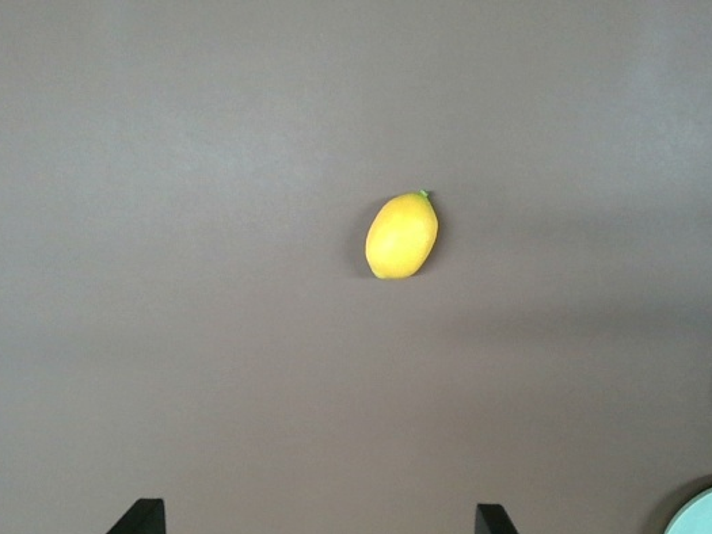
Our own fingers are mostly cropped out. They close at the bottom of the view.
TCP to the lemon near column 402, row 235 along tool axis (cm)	34
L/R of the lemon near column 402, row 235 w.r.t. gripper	right
